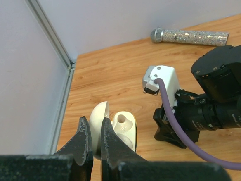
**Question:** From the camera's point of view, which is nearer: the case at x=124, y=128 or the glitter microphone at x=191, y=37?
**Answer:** the case

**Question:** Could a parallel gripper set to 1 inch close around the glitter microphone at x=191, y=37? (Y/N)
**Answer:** N

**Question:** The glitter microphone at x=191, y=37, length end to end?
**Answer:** 8.9 inches

